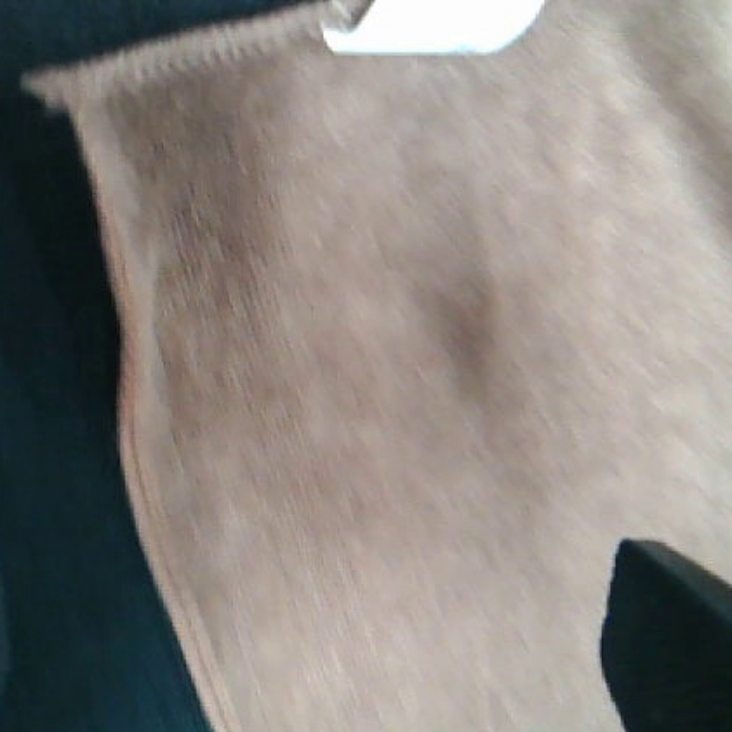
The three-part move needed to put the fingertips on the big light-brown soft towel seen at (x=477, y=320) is 3 centimetres right, 3 centimetres up and 5 centimetres forward.
